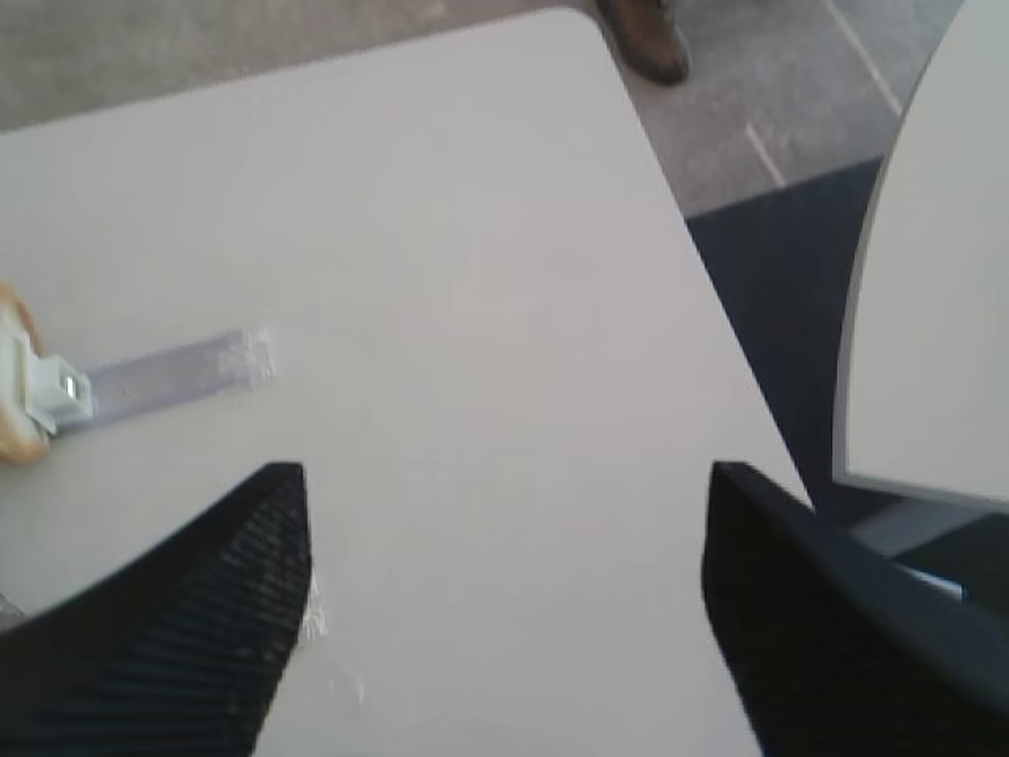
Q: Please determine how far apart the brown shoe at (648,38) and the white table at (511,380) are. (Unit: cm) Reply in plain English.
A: A straight line from the brown shoe at (648,38) to the white table at (511,380) would be 134.6cm long.
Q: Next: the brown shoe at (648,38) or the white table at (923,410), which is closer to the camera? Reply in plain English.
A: The nearer to the camera, of the brown shoe at (648,38) and the white table at (923,410), is the white table.
